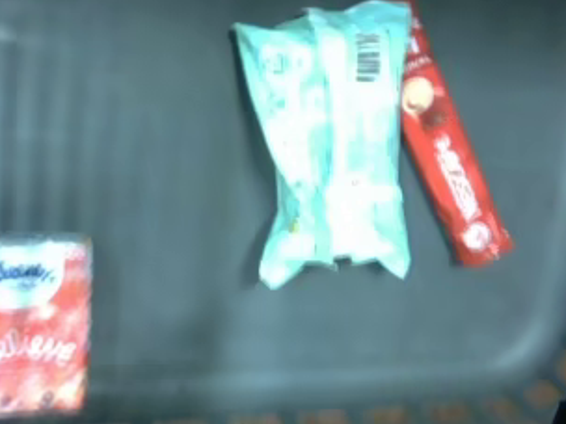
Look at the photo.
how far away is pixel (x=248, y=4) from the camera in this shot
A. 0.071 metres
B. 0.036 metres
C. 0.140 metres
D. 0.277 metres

D

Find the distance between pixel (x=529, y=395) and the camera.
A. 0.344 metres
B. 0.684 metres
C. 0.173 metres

A

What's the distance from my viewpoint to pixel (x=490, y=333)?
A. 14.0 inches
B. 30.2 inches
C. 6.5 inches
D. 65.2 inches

A

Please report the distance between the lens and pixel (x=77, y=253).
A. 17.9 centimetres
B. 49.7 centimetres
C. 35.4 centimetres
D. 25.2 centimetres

D

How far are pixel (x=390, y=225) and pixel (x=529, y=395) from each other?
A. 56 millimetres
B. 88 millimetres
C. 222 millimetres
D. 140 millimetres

D

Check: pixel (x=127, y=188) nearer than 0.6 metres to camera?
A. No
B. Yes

B

